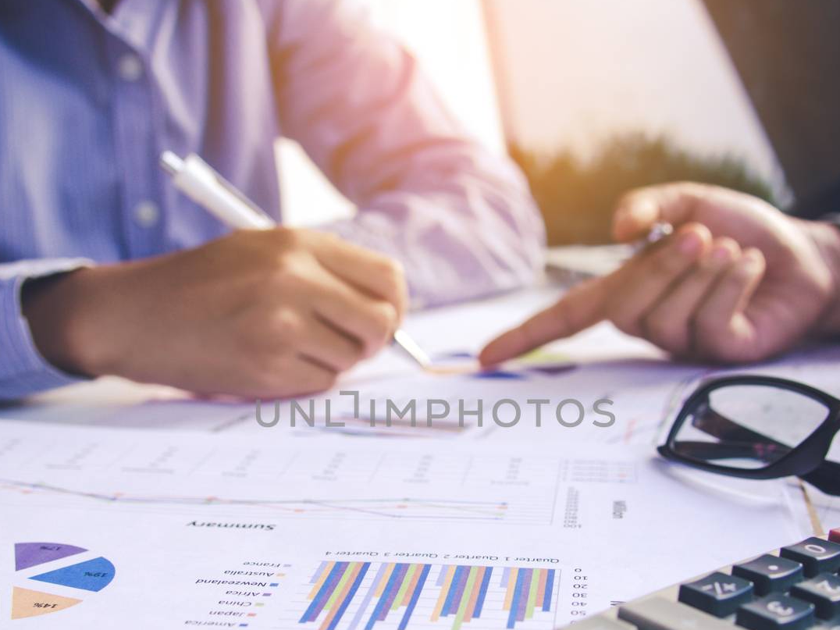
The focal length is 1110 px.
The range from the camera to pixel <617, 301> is 42 cm.
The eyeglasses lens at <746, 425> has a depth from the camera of 33 cm.
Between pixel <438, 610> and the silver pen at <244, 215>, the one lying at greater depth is the silver pen at <244, 215>.
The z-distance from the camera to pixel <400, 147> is 60 cm.
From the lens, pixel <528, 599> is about 24 cm away.
